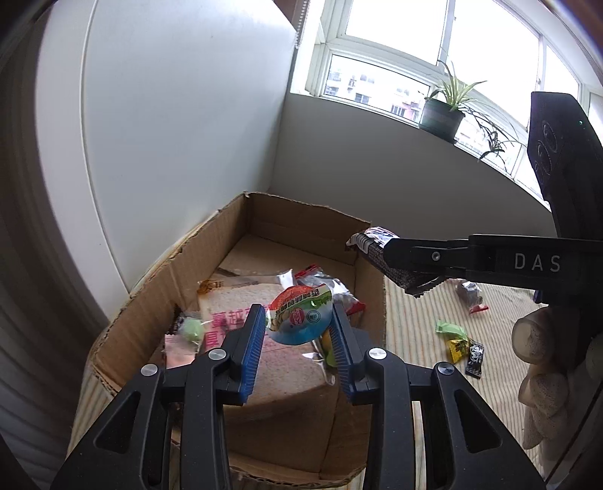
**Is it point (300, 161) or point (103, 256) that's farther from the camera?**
point (300, 161)

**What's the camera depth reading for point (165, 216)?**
approximately 22.9 cm

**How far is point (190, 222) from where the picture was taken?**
approximately 29.4 cm

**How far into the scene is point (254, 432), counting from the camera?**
approximately 12.6 cm

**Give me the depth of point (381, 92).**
approximately 109.2 cm

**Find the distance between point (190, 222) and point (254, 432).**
approximately 26.5 cm

